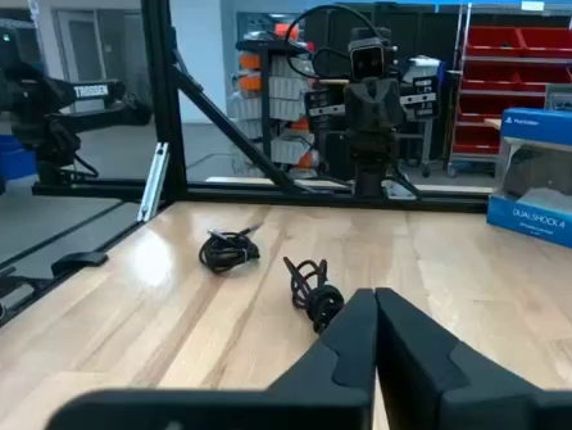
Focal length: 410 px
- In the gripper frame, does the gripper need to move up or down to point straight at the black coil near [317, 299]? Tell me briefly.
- Move the gripper down.
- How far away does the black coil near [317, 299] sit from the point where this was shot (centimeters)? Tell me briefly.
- 38.6 cm, roughly.
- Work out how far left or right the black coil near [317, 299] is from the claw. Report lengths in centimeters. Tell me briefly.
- Just about 2.2 cm to the left.
